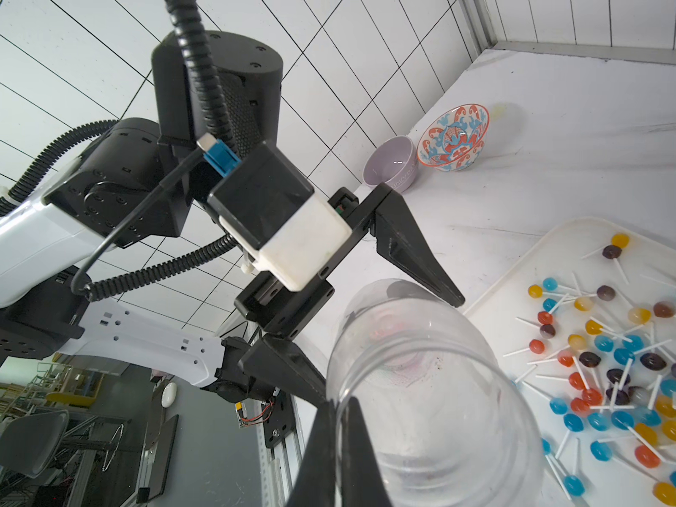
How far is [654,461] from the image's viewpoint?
0.740 ft

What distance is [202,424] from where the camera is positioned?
2.193 ft

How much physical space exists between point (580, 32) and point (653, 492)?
569mm

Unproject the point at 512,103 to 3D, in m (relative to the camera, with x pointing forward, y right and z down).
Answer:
(0.492, 0.303, -0.243)

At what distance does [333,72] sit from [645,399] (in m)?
0.632

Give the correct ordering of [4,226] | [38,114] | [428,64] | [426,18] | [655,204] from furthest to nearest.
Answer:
[428,64]
[426,18]
[38,114]
[655,204]
[4,226]

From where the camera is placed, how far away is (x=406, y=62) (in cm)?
61.3

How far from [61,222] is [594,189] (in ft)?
1.791

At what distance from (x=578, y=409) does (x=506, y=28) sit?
25.21 inches

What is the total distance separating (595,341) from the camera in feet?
0.914

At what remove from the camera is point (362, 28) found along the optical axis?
554 millimetres

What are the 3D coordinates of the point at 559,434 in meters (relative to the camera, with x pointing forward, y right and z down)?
(0.272, 0.214, 0.162)

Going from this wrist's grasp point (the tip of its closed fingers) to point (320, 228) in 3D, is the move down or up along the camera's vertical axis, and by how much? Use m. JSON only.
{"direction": "up", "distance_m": 0.059}

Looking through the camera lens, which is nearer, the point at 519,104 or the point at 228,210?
the point at 228,210

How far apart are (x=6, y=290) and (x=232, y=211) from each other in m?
0.317

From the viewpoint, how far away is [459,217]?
459mm

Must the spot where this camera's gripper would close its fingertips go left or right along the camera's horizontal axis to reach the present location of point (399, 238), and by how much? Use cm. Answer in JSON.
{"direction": "right", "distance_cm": 3.8}

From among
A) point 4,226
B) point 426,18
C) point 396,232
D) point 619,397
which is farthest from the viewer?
point 426,18

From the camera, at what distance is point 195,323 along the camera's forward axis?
80.4cm

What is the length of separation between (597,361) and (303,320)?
0.285m

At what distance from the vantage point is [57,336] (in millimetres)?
313

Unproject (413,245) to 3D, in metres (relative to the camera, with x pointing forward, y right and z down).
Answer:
(0.178, 0.048, -0.005)

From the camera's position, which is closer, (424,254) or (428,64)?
(424,254)

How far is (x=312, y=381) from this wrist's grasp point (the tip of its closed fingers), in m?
0.076

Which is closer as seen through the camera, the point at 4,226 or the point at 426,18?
the point at 4,226

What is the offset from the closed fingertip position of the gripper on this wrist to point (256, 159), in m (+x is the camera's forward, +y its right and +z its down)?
(0.003, -0.029, -0.081)

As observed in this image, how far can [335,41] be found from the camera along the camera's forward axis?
0.551 metres
